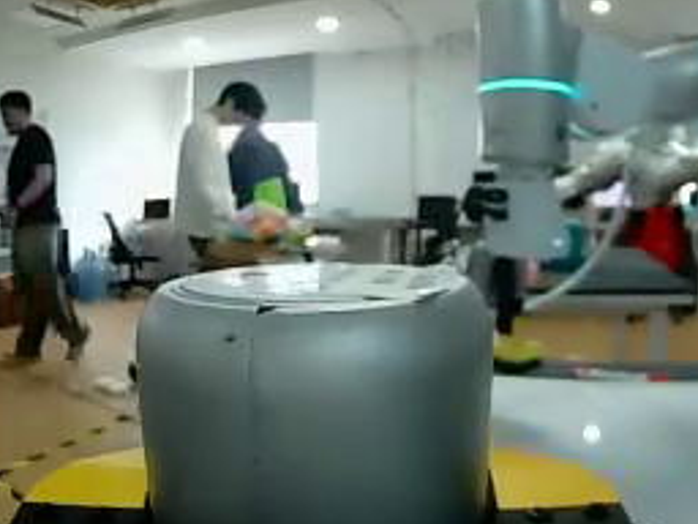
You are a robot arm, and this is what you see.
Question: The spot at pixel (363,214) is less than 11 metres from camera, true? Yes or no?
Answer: yes

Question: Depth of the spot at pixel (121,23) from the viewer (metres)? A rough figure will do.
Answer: 4.56 metres

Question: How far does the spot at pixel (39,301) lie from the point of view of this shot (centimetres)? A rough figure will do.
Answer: 304 centimetres

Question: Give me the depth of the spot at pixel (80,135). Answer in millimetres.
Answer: 4994 millimetres

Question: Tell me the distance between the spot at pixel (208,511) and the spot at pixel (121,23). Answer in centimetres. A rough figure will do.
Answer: 536 centimetres

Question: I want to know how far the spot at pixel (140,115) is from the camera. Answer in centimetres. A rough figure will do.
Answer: 555 centimetres

